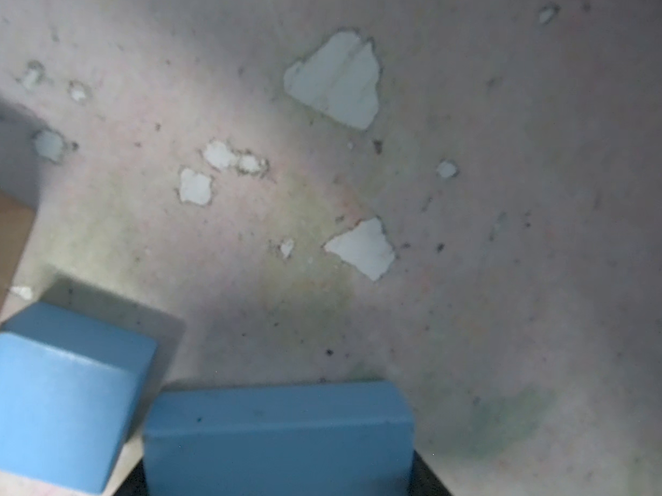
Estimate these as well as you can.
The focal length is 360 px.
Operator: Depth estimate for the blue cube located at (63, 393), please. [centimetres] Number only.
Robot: 6.6
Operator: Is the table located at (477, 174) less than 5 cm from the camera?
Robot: No
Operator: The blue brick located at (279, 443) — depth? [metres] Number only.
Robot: 0.078
